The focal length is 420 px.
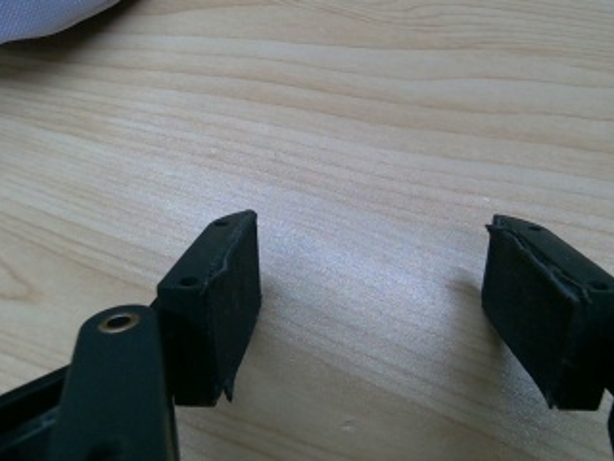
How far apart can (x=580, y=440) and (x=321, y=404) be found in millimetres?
58

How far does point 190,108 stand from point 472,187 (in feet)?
0.310

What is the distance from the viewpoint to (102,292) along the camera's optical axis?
111 millimetres

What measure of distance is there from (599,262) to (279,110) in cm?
10.6

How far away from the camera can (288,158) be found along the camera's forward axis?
0.129 m

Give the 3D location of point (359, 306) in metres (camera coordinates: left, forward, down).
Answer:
(-0.014, 0.105, 0.019)

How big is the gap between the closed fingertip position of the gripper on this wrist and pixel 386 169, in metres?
0.029

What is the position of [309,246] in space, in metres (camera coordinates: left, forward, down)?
(-0.001, 0.114, 0.004)

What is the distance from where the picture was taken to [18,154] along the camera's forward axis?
13.6 centimetres

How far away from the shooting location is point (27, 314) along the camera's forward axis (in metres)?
0.110

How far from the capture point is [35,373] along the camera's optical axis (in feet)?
0.335

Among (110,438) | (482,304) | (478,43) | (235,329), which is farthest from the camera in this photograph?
(478,43)

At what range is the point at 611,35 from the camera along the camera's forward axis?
151mm

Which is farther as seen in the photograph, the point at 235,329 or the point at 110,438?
the point at 235,329

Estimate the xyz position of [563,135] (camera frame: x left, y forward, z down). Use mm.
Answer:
(-83, 129, -31)

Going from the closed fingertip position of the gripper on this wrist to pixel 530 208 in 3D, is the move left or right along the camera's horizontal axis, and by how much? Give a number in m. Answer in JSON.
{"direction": "right", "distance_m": 0.047}

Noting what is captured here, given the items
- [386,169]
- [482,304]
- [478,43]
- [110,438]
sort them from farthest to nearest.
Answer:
[478,43] > [386,169] > [482,304] > [110,438]

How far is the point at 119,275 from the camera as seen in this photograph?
113 mm

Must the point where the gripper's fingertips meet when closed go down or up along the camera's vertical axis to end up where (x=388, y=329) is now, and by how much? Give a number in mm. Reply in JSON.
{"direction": "down", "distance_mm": 18}

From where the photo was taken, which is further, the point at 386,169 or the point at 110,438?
the point at 386,169

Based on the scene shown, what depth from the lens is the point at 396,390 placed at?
0.095m

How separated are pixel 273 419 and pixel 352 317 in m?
0.030

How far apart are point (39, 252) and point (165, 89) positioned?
66mm

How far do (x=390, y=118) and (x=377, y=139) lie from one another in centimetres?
1.0

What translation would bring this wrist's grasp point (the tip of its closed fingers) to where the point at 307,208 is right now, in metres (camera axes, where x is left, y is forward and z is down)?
(0.017, 0.009, -0.013)

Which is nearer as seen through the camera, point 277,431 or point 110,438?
point 110,438

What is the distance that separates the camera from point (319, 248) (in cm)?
11.4
